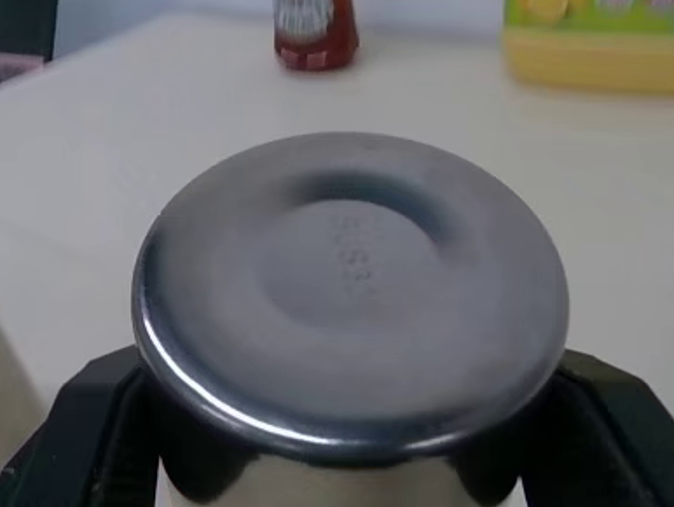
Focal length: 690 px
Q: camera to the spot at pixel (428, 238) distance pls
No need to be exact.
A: 9 cm
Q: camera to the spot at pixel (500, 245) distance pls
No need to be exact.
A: 8 cm
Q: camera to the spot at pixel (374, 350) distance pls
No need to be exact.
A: 7 cm
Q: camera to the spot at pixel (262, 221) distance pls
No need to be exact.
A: 9 cm
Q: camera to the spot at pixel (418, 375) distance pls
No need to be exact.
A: 7 cm
